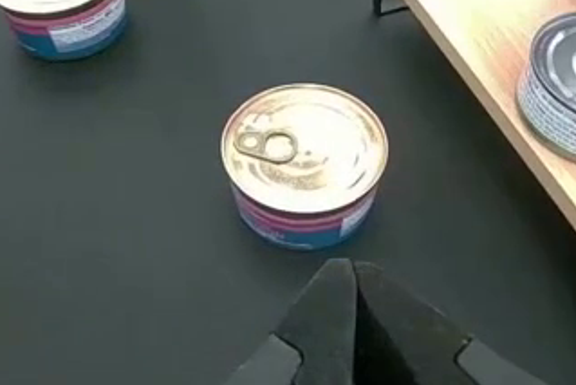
A grasp on the gold-topped tin requires a jaw opening of about 8.1 cm.
The depth of the gold-topped tin is 29.7 cm.
